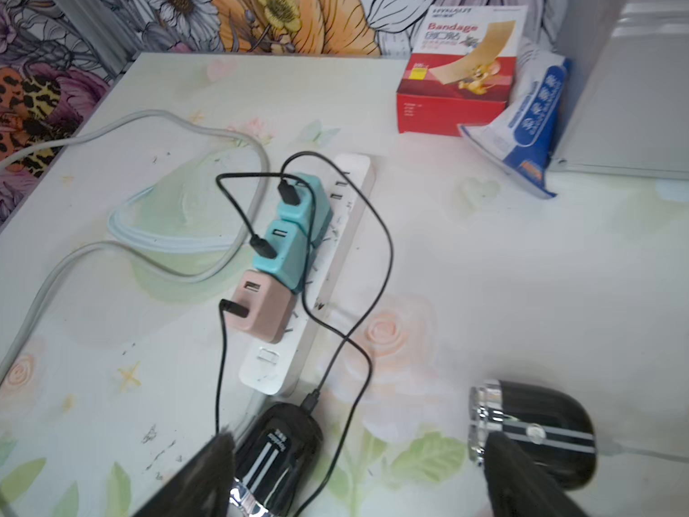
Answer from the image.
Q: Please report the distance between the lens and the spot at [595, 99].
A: Looks like 8.6 inches.
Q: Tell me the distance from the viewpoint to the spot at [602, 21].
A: I'd estimate 7.9 inches.
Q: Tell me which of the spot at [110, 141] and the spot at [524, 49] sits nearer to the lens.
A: Going with the spot at [524, 49].
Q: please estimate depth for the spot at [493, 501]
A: Roughly 3.3 inches.
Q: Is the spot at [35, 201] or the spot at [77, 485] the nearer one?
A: The nearer one is the spot at [77, 485].
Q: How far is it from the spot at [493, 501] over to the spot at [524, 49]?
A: Approximately 13.3 inches.
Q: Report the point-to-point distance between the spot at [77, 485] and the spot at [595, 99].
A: Around 19.8 inches.
